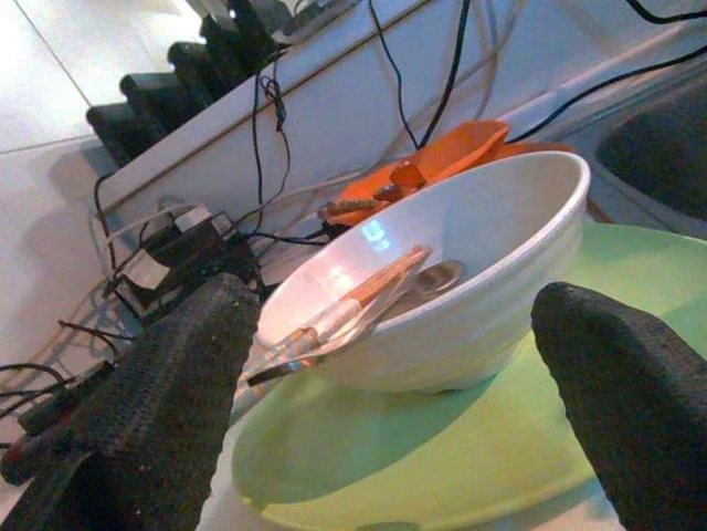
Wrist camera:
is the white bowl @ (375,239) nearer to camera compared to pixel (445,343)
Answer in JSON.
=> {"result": false}
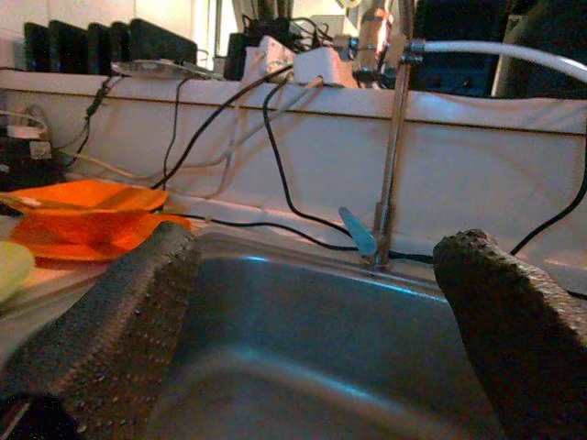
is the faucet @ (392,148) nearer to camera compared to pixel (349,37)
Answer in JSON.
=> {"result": false}
